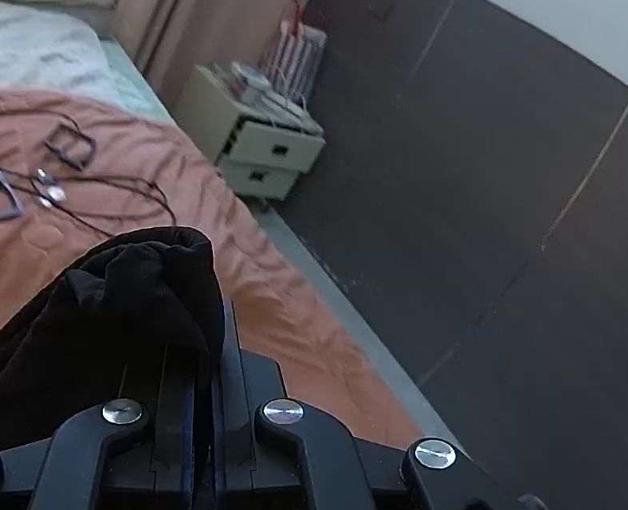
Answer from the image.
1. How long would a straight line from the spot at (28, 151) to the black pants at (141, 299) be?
It comes to 73.6 cm.
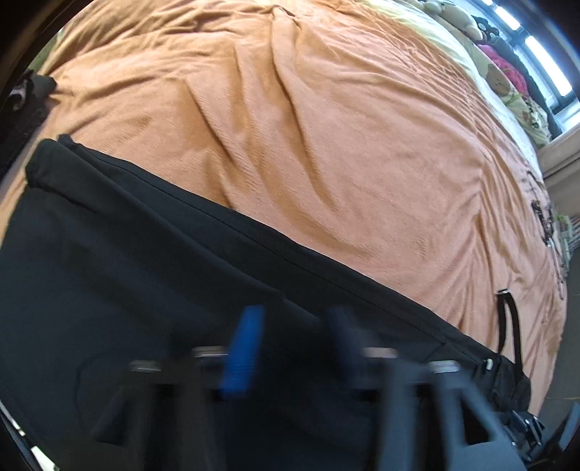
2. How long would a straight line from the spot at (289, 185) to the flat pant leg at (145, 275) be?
It comes to 11.0 cm.
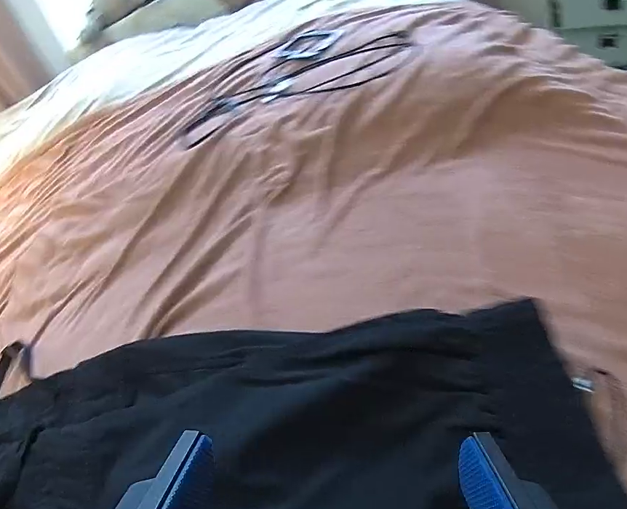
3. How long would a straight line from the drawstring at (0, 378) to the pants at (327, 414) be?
It comes to 37.5 cm.
